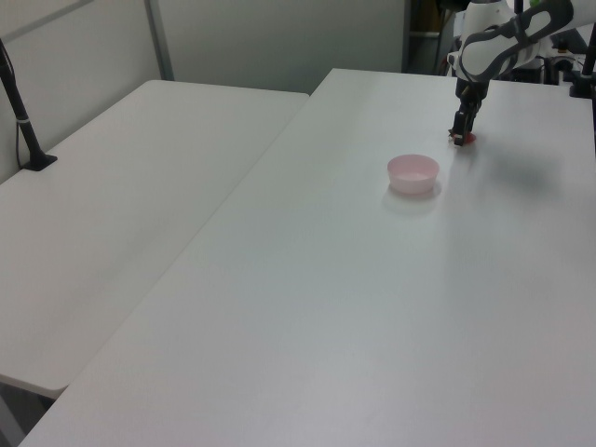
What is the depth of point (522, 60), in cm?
120.2
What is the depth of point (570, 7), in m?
1.01
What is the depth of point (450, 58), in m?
1.38
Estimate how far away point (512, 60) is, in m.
1.18
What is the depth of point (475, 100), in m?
1.35
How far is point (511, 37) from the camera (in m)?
1.10
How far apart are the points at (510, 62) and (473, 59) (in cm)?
8.0
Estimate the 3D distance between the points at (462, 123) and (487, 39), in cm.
26.0
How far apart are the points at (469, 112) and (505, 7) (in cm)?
25.5
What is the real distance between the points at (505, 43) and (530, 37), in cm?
5.1
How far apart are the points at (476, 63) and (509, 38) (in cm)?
8.6
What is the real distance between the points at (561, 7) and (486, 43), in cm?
15.8
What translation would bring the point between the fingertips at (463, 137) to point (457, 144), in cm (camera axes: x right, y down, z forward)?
-2.4, 2.4, -3.5
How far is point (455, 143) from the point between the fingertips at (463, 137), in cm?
5.0
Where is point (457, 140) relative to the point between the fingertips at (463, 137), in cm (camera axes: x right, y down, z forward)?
-2.7, 1.4, -4.5
